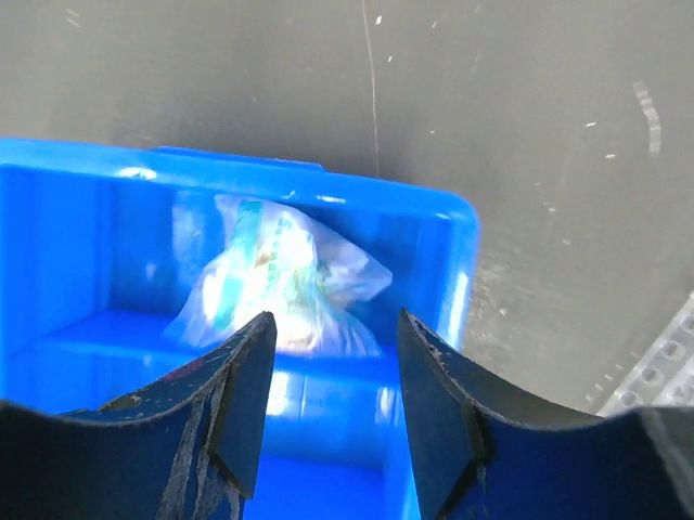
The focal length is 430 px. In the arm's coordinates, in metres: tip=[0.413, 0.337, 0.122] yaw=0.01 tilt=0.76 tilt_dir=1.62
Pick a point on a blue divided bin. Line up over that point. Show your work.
Blue divided bin: at (92, 289)
Going straight down, the gripper lands at: (344, 287)
Offset right in the picture ≈ -0.149 m
Offset up in the picture ≈ -0.007 m
Picture right, in the arm's axes = (cos(yaw), sin(yaw)) = (cos(0.01), sin(0.01)) = (1.000, 0.010)
Picture up, in the arm's axes = (-sin(yaw), cos(yaw)) = (-0.010, 1.000)
Move = offset right · picture right + offset up · picture up = -0.149 · (1.000, 0.010) + (-0.007) · (-0.010, 1.000) = (-0.149, -0.008) m
Target = tip + move = (0.413, 0.337) + (-0.149, -0.008) = (0.264, 0.329) m
Length of the move = √((-0.149)² + (-0.008)²) = 0.149 m
Lined up before moving (within 0.02 m)? 0.149 ≥ 0.02, so no
